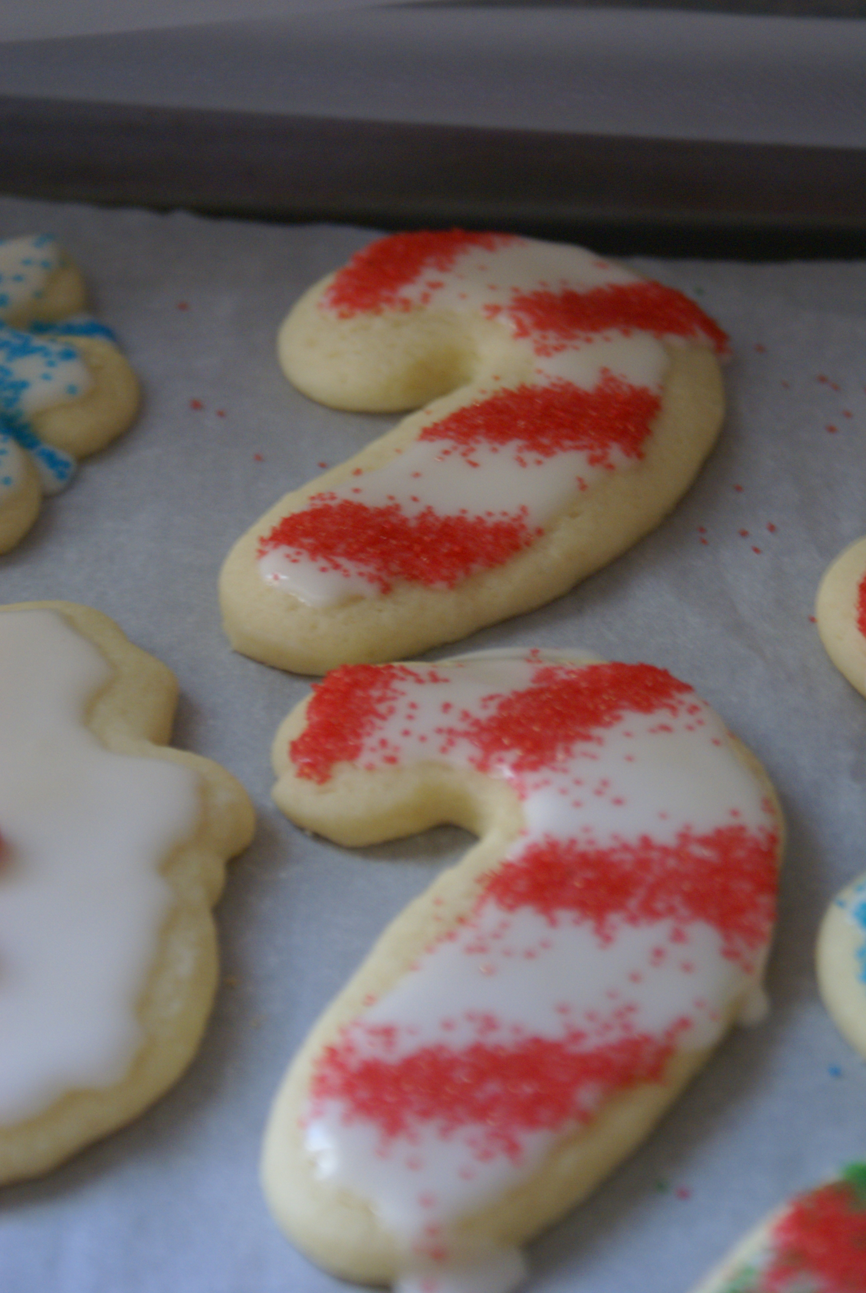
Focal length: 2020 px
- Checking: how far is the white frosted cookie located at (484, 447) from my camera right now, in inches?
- 10.2 in
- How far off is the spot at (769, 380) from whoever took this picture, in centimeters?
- 28.1 cm
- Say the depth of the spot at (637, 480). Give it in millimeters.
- 260 mm
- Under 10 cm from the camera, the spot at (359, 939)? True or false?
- false
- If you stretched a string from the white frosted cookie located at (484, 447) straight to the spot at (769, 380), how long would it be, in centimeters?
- 4.8 cm
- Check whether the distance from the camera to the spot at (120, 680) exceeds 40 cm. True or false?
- false
